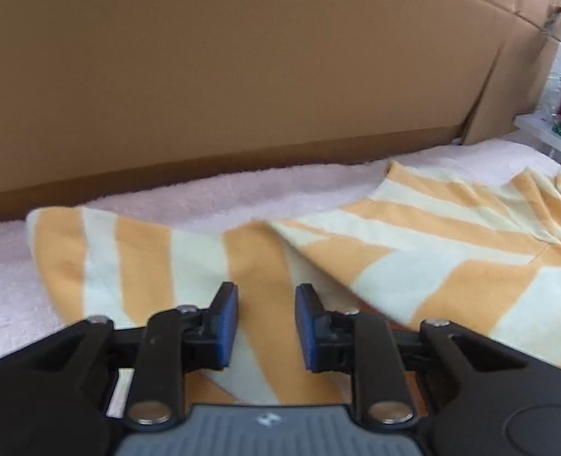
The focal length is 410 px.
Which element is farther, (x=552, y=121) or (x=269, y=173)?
(x=552, y=121)

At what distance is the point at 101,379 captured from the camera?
0.251 ft

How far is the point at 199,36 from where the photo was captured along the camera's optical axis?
191 millimetres

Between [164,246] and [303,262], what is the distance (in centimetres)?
6.0

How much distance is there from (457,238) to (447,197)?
0.163 feet

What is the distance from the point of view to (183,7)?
17.5 centimetres

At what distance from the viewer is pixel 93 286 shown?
0.486 feet

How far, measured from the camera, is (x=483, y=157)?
0.382m

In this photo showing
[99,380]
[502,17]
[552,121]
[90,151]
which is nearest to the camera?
[99,380]

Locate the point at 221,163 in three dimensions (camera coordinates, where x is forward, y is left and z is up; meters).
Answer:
(0.265, 0.039, 0.042)

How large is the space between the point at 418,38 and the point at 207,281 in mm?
244

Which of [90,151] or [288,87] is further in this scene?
[288,87]

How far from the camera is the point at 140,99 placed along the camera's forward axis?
0.652 ft

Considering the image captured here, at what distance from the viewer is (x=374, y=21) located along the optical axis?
9.64 inches

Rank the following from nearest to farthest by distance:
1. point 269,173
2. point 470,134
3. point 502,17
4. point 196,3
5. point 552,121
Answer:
point 196,3, point 269,173, point 502,17, point 470,134, point 552,121

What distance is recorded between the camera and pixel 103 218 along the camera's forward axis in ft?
0.532

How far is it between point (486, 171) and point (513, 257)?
0.145 metres

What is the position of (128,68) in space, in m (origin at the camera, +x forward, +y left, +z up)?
(0.182, 0.075, 0.078)

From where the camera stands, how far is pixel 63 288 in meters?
0.146

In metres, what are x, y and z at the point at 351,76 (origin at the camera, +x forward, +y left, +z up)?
(0.271, -0.050, 0.106)

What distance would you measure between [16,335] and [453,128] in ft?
1.417

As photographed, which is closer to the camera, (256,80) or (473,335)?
(473,335)

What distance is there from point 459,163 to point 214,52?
0.259 meters
